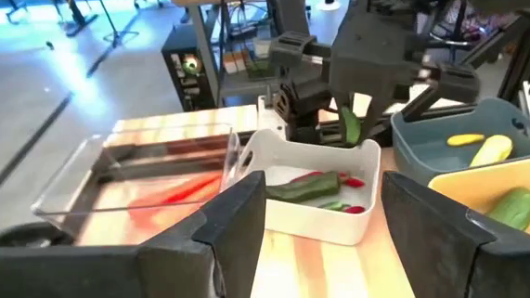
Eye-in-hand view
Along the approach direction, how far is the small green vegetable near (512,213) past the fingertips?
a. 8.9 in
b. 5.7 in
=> a
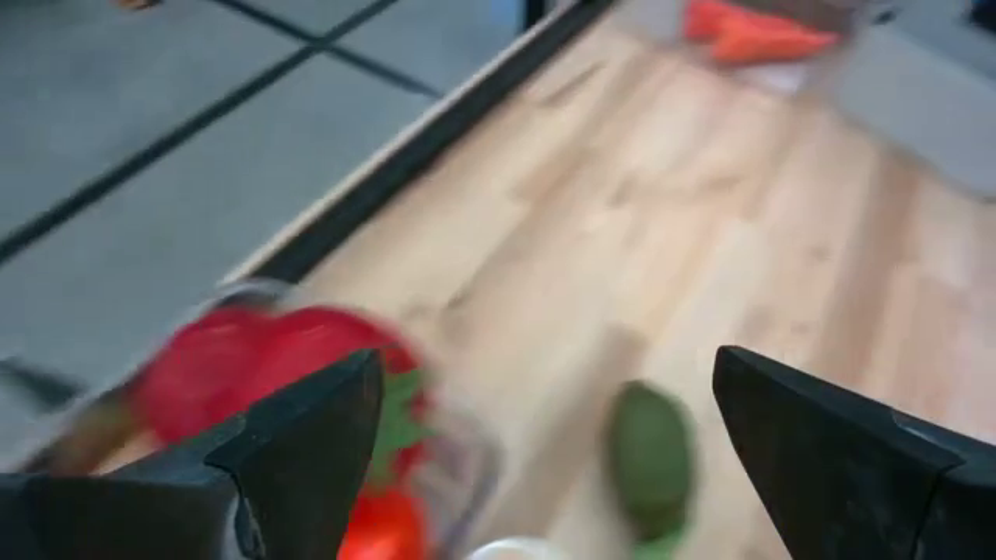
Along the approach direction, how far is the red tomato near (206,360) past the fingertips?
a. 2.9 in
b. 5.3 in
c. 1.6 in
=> a
